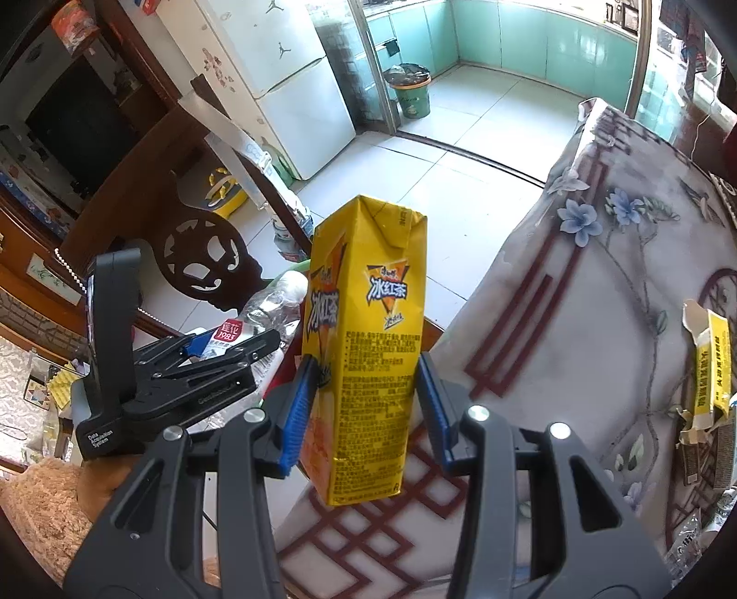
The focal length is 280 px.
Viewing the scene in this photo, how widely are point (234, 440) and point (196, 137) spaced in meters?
0.473

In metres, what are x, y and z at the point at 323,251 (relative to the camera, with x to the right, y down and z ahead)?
(-0.020, -0.017, 0.129)

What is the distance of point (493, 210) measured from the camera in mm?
1139

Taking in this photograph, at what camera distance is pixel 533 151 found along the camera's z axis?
1238 millimetres

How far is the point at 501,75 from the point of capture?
5.597 ft

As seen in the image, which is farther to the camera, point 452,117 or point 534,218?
point 452,117

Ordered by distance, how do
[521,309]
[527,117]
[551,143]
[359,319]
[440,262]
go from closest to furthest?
[359,319] < [521,309] < [440,262] < [551,143] < [527,117]

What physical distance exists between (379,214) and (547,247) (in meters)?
0.221

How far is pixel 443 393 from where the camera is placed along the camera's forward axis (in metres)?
0.091

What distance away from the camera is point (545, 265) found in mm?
236

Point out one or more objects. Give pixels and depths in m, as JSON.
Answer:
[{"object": "carton", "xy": [368, 341], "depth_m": 0.105}]

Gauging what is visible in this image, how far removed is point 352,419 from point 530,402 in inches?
6.73

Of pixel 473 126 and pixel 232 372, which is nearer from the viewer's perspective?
pixel 232 372

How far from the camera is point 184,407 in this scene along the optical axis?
0.119 meters

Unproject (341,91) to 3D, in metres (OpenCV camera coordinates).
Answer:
(-0.162, -1.237, 1.461)

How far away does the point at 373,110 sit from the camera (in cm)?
151.8

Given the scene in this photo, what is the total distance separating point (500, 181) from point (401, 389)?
54.56 inches

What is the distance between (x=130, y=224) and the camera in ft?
1.120
